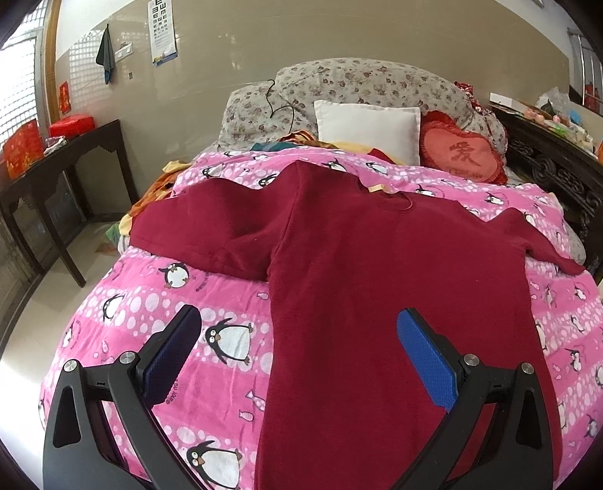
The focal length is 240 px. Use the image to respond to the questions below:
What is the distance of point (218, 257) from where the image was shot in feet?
0.93

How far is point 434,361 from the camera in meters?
0.07

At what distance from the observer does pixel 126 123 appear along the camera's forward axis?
3.642 ft

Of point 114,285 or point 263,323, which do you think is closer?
point 263,323

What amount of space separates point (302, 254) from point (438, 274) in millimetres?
168

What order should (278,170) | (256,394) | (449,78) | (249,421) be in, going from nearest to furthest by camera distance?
1. (249,421)
2. (256,394)
3. (278,170)
4. (449,78)

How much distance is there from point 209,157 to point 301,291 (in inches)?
19.57

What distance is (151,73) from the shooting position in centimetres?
91.5

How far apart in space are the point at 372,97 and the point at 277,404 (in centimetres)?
97.4

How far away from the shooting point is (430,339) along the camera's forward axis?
78mm

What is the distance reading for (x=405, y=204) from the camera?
0.34m

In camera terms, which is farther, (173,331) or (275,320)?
(275,320)

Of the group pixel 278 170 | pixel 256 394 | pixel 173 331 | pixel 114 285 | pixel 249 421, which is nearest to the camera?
pixel 173 331

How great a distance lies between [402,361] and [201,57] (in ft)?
4.76

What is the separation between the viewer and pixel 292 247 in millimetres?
268

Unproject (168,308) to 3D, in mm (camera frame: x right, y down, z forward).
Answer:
(-152, 72, 234)

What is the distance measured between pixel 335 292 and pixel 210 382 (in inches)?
6.25

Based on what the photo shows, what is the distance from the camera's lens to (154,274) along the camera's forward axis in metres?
0.26

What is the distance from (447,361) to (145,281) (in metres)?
0.32

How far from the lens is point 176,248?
0.30m

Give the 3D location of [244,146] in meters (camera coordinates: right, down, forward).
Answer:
(-0.229, -0.398, 0.873)

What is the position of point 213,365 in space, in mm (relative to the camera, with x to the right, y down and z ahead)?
(-86, 119, 201)

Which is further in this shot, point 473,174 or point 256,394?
point 473,174
